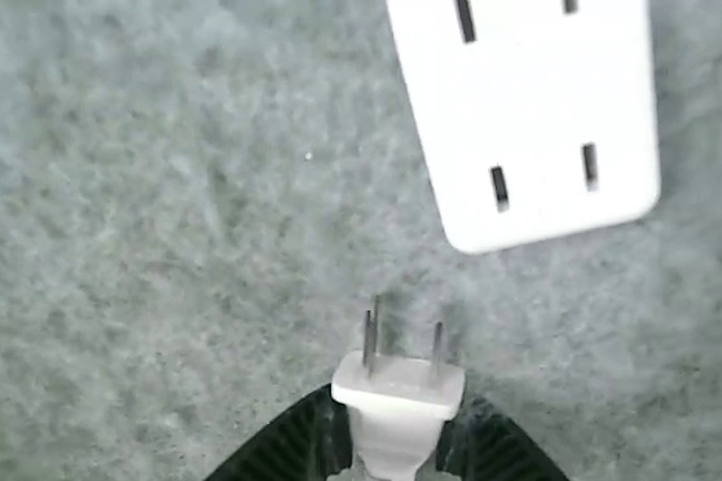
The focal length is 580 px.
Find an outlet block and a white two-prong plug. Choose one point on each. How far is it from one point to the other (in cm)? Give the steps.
Outlet block: pixel (529, 117), depth ≈ 7.4 cm
White two-prong plug: pixel (397, 389), depth ≈ 10.9 cm
Gap across the image ≈ 4.4 cm
Depth gap = 10.9 − 7.4 = 3.5 cm
Total distance = √(gap across the image² + depth gap²) = √(4.4² + 3.5²) = 5.6 cm
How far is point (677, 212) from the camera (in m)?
0.097
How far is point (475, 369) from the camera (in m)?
0.116
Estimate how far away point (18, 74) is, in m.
0.096
